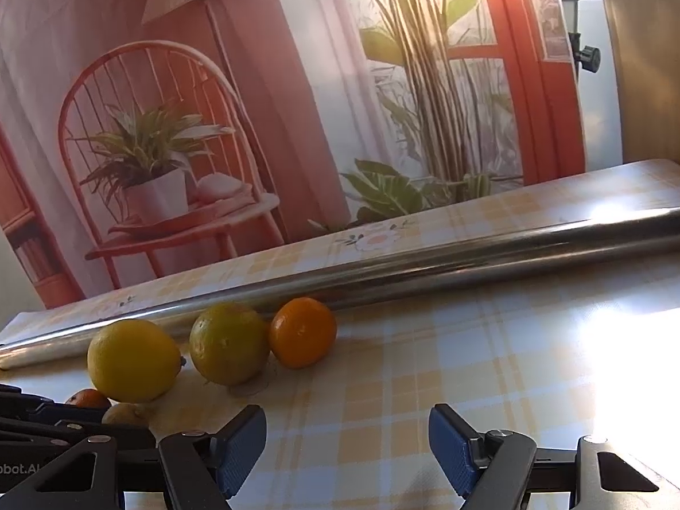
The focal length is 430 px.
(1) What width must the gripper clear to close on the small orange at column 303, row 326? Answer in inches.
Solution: 1.5
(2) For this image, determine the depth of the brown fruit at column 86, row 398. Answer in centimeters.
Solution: 23.2
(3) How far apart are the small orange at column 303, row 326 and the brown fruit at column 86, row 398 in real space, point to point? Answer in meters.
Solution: 0.148
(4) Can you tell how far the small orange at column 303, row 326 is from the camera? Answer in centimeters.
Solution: 23.1
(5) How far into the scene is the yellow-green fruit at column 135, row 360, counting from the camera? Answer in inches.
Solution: 9.3
